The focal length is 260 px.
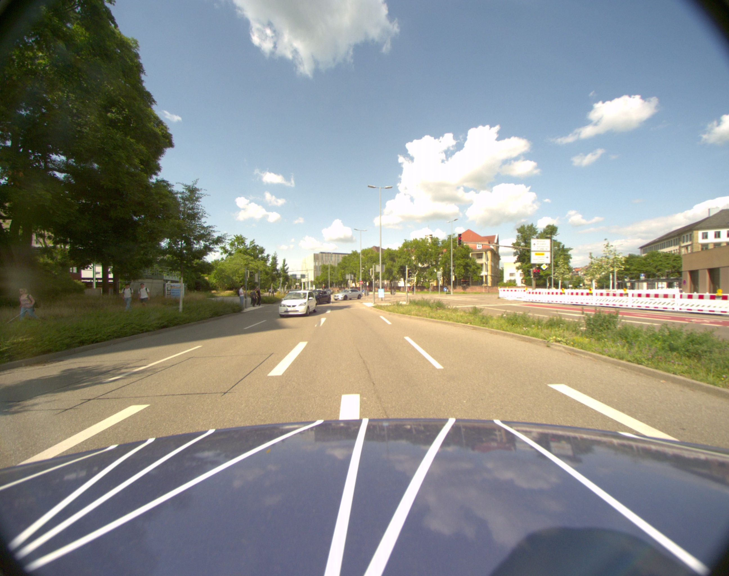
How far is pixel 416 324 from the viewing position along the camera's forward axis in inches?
440

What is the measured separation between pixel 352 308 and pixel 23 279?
2063 cm

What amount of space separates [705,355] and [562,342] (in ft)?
6.77

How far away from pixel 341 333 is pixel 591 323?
7.43 meters

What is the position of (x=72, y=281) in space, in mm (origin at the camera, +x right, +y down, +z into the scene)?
(-29215, -964, 25444)

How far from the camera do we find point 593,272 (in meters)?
30.4

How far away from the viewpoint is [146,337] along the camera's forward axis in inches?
367

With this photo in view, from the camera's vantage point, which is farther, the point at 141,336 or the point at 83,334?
the point at 141,336

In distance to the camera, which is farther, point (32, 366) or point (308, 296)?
point (308, 296)

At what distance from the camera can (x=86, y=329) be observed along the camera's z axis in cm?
761

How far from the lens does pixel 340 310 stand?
60.3ft

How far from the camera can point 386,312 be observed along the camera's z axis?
15.0m

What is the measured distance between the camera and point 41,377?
5.37 m

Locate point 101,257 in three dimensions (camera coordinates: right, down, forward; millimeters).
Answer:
(-15497, -1978, 15017)

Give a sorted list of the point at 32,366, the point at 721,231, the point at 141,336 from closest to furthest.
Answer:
the point at 32,366, the point at 141,336, the point at 721,231

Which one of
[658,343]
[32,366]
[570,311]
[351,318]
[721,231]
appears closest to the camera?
[658,343]

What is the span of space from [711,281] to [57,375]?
1615 inches

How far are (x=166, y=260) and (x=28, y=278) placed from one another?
485 inches

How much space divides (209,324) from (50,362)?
6880 millimetres

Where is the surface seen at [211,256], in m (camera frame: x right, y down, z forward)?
(-8.28, -1.83, 13.74)

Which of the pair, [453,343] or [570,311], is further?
[570,311]

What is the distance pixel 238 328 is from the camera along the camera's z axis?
449 inches

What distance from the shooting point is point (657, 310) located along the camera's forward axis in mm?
14681
